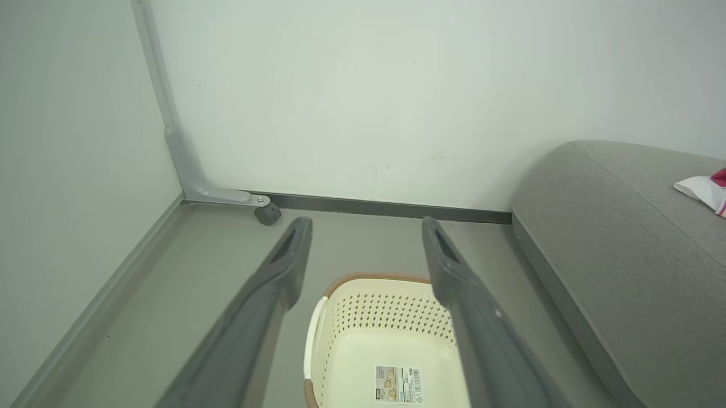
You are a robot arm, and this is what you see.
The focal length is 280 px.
1. Tell me the distance between the basket at (385, 318) and the spot at pixel (285, 188).
0.441 m
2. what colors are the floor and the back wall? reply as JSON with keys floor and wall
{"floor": "grey", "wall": "white"}
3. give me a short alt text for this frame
A gripper reaches toward an empty cream laundry basket on a grey floor beside a grey sofa.
4. Which is nearer to the camera, would you say: the spot at pixel (122, 28) or the spot at pixel (151, 204)?
the spot at pixel (122, 28)
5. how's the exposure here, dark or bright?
Bright, evenly lit
6. Give me the range from the camera to the spot at pixel (285, 188).
0.754 m
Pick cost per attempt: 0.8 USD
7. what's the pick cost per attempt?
0.8 USD
